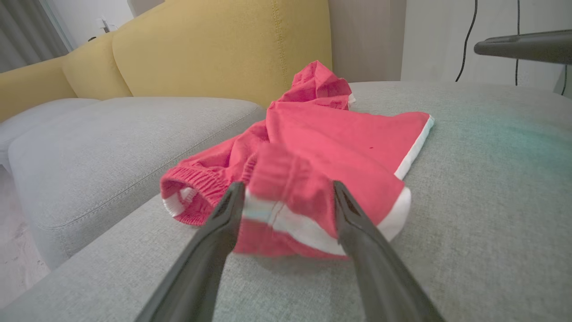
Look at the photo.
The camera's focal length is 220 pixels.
**How far does the camera sit from pixel [55, 294], in cm?**
Approx. 16.2 cm.

**closest to cam between pixel [384, 158] and pixel [509, 242]?**
Pixel [509, 242].

**Which has more distance from the camera: pixel [248, 48] or pixel [67, 158]?**
Pixel [248, 48].

**Camera distance of pixel [285, 278], in cm?**
Approx. 13.2 cm.

**i need the depth for pixel [95, 30]
Report lengths in cm.**
Approx. 179.7 cm.

**Any idea how far pixel [67, 158] is from pixel [285, 278], in cm?**
Approx. 59.9 cm.

**Quick check: how far is pixel [55, 294] from pixel [384, 158], in cm?**
Approx. 29.8 cm.

